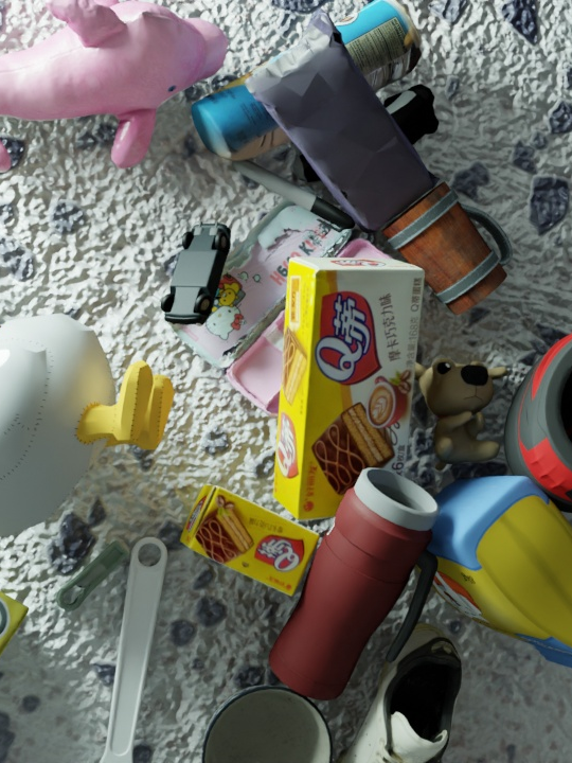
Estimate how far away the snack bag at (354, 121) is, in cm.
90.3
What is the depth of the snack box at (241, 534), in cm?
88.1
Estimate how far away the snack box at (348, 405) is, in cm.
88.3
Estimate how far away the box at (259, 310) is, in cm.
94.2
